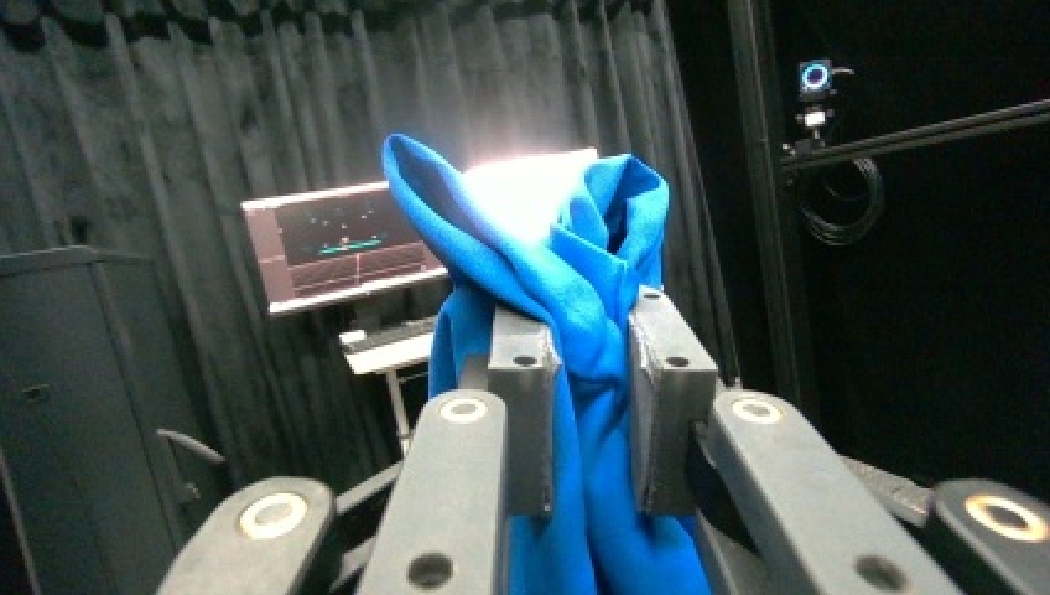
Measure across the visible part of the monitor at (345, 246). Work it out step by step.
Actual size ≈ 34.2 cm
Edge pixels: (333, 188), (356, 297)
Size in pixels = √((356 - 333)² + (297 - 188)²) = 111 px
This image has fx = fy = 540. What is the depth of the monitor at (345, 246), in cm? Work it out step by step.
Depth = focal length × actual size / size in pixels = 540 × 34.2 / 111 = 166.4 cm
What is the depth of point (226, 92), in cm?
169.0
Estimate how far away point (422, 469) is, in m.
0.060
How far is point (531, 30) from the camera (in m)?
2.105
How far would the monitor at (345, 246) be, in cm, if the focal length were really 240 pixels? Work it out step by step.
Depth = focal length × actual size / size in pixels = 240 × 34.2 / 111 = 73.9 cm
